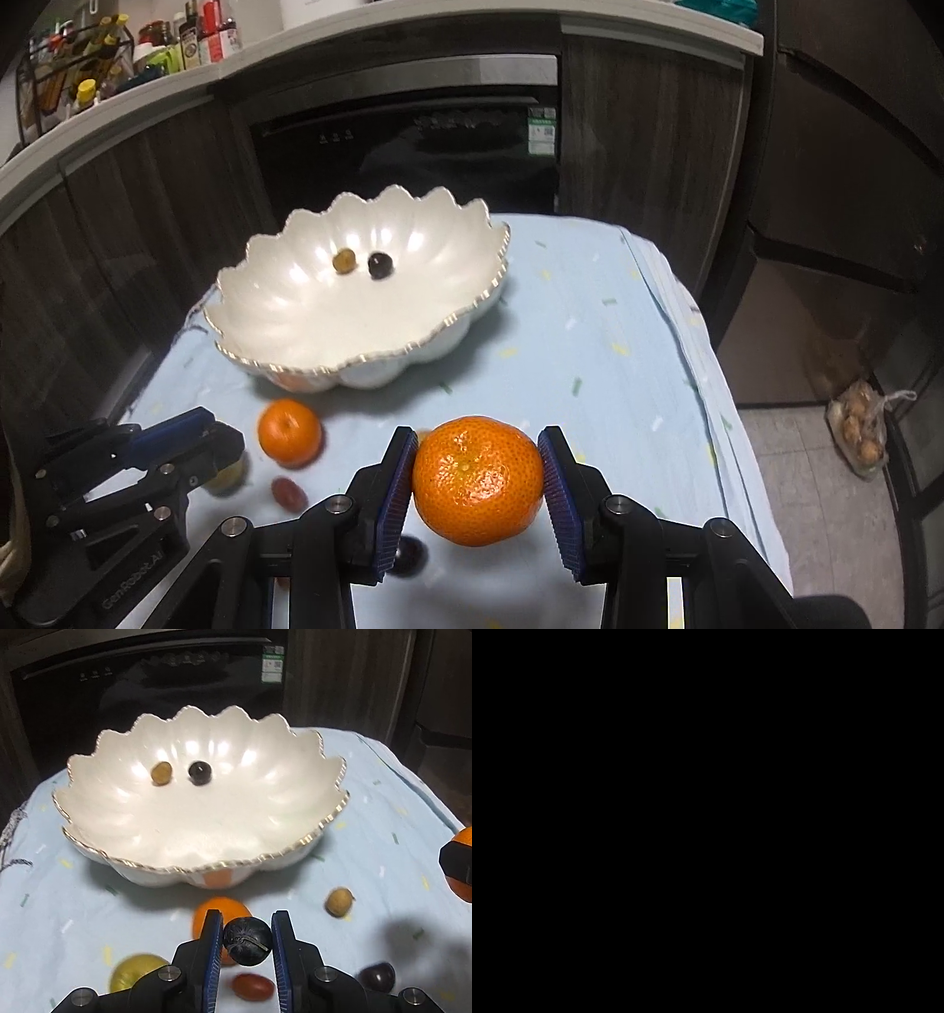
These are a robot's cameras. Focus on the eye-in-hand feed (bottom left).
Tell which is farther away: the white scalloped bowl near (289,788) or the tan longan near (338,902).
the white scalloped bowl

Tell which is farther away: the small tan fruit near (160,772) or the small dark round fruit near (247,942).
the small tan fruit

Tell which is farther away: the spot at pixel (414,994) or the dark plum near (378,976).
the dark plum near (378,976)

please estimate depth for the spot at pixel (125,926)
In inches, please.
about 8.2 inches

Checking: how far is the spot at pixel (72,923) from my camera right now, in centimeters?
about 20.5 centimeters

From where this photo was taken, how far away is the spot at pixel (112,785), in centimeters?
about 31.2 centimeters

